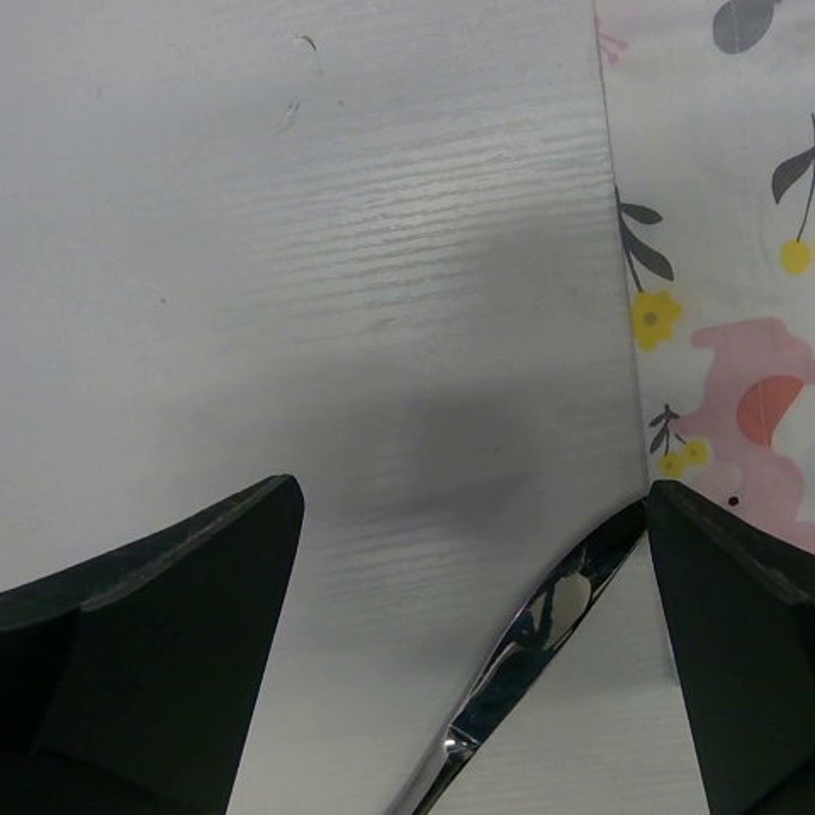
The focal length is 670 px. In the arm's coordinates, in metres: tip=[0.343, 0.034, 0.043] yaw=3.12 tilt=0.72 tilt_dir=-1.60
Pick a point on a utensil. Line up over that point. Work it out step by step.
Utensil: pixel (539, 654)
Spot straight below the gripper: (476, 465)
Error right in the image ≈ 0.017 m
Error up in the image ≈ -0.056 m
Image right, in the arm's axes = (cos(yaw), sin(yaw)) = (cos(3.12), sin(3.12)) = (-1.000, 0.022)
Image up, in the arm's axes = (-sin(yaw), cos(yaw)) = (-0.022, -1.000)
Move = error right · image right + error up · image up = 0.017 · (-1.000, 0.022) + (-0.056) · (-0.022, -1.000) = (-0.016, 0.056) m
Goal = tip + move = (0.343, 0.034) + (-0.016, 0.056) = (0.327, 0.090) m
Distance to move = √((-0.016)² + 0.056²) = 0.058 m
Already lined up (within 0.02 m)? 0.058 ≥ 0.02, so no
